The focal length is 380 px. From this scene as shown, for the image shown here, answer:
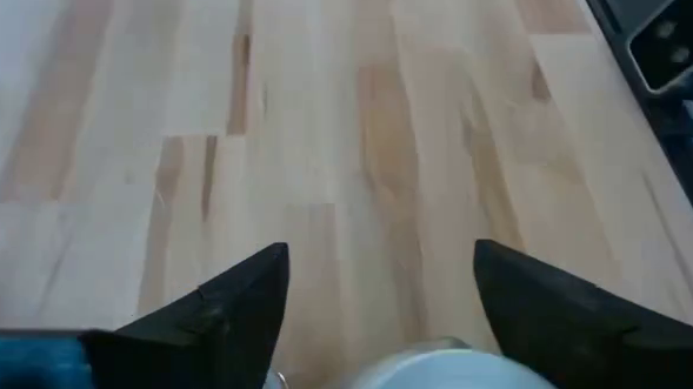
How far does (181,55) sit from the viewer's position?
0.222m

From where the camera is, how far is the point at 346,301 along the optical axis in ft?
0.549

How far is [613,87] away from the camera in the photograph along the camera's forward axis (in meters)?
0.232

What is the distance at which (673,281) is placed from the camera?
18.1 cm

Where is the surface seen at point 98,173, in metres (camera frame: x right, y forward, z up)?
(-0.123, 0.186, 0.010)

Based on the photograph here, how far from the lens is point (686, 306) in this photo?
6.93 inches

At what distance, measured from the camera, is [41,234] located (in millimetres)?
171

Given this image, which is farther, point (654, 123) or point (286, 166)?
point (654, 123)

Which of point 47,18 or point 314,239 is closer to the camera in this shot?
point 314,239

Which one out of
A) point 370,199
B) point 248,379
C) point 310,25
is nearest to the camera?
point 248,379

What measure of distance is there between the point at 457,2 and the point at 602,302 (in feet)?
0.797

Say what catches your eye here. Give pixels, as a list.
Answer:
- white-lidded jar (435, 376)

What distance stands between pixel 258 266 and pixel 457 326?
0.366 feet

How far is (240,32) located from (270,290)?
197 mm

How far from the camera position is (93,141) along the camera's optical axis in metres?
0.193

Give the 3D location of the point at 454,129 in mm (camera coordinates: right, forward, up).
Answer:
(60, 211, 36)

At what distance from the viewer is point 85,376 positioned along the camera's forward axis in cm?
3.5

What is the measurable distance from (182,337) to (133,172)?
15.8cm
